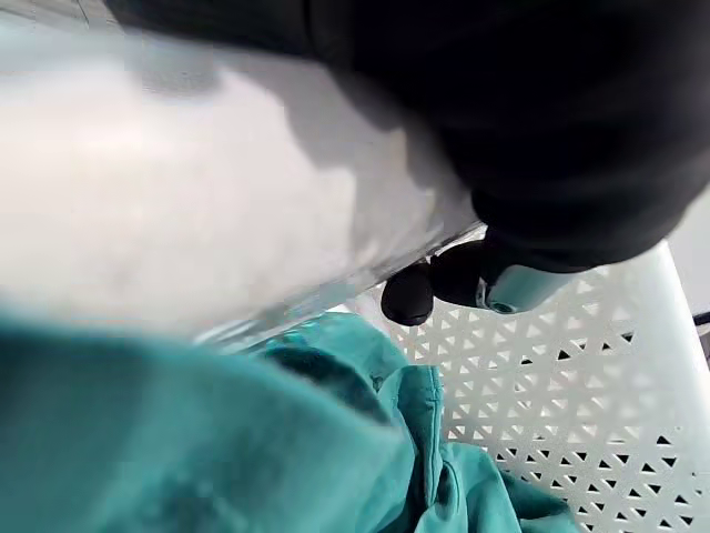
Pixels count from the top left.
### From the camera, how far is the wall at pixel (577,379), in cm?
It's 15.6 centimetres away.

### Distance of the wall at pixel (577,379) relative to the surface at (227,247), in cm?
It comes to 16.4 centimetres.

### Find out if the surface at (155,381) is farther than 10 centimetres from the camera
no

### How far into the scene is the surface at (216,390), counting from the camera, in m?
About 0.076 metres.

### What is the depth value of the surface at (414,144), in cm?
Around 6.6 centimetres.

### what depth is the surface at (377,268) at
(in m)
Close to 0.092 metres.

